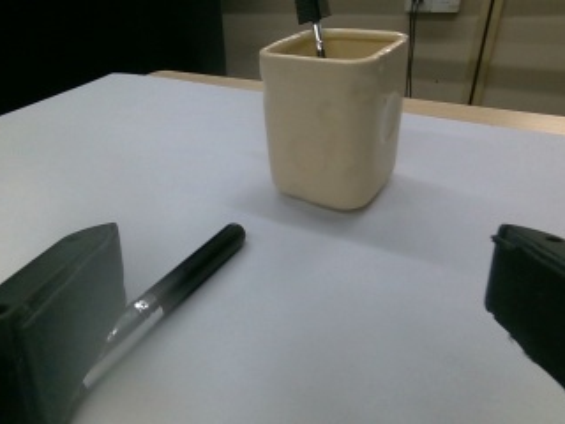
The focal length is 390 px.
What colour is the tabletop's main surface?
White or pale grey
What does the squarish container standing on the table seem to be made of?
It seems to be made of glazed ceramic.
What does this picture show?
A cream, squarish cup with a slim item standing in it sits on a pale table, with a black and silver brush-like object lying nearby and two dark gripper fingers at the sides.
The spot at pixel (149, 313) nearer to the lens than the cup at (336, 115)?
yes
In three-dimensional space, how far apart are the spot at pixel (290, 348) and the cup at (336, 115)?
14 centimeters
